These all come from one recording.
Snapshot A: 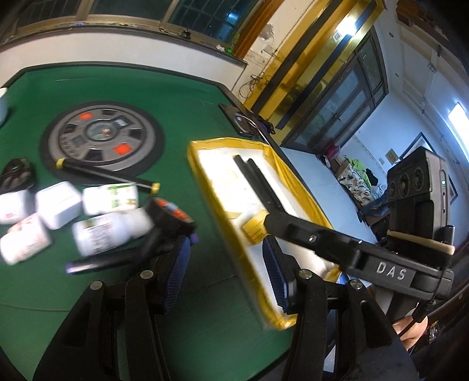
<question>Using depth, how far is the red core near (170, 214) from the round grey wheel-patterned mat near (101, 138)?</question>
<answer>Best guess: 19.5 centimetres.</answer>
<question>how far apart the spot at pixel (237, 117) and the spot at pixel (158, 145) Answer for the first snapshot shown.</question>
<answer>I'd say 25.6 centimetres.</answer>
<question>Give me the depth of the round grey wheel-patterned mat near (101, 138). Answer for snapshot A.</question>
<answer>The camera is 23.2 centimetres from the round grey wheel-patterned mat near (101, 138).</answer>
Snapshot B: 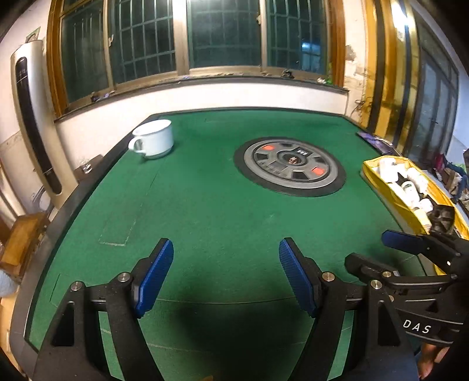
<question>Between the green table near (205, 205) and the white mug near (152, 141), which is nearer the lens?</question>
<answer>That would be the green table.</answer>
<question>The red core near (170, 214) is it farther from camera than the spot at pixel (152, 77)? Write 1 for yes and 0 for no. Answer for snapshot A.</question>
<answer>0</answer>
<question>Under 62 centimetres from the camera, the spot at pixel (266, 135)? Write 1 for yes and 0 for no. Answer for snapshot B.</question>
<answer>1</answer>
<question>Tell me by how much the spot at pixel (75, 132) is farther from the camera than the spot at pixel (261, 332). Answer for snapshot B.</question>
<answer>I'd say 105.3 centimetres.</answer>
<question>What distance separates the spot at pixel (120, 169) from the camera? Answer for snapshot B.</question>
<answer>I'd estimate 34.2 centimetres.</answer>
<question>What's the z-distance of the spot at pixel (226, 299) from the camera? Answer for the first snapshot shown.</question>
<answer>18.3 centimetres from the camera.</answer>
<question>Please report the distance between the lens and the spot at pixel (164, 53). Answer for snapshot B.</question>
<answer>The depth is 109.8 centimetres.</answer>
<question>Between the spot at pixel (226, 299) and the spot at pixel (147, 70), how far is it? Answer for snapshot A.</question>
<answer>~69.2 centimetres</answer>
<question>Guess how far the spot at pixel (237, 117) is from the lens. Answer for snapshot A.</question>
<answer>The depth is 45.8 centimetres.</answer>
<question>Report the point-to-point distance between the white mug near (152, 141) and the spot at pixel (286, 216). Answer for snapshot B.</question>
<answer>Roughly 28.2 centimetres.</answer>
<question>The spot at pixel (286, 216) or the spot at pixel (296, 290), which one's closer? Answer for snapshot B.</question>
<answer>The spot at pixel (296, 290) is the nearer one.</answer>
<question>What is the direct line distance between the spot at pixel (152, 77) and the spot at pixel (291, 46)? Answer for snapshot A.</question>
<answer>Roughly 141.6 centimetres.</answer>
